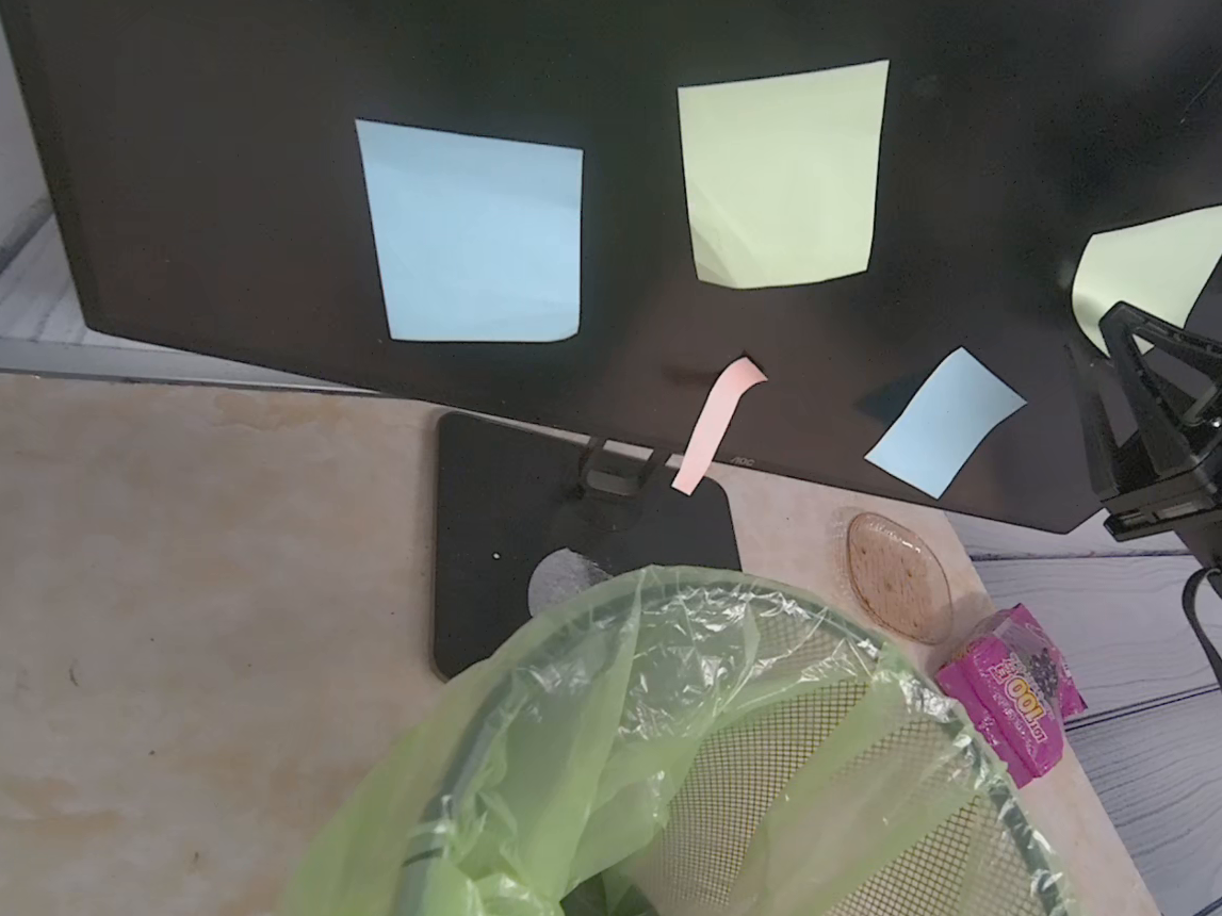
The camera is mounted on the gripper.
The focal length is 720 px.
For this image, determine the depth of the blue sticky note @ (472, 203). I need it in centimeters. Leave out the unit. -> 26.5
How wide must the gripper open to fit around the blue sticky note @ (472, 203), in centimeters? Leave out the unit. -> 7.7
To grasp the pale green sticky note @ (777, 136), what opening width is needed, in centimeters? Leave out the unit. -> 7.3
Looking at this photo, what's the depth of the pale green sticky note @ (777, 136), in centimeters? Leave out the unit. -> 26.0
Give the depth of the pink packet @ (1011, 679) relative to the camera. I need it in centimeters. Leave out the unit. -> 68.9
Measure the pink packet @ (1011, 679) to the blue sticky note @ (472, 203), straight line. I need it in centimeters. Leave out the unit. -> 61.2
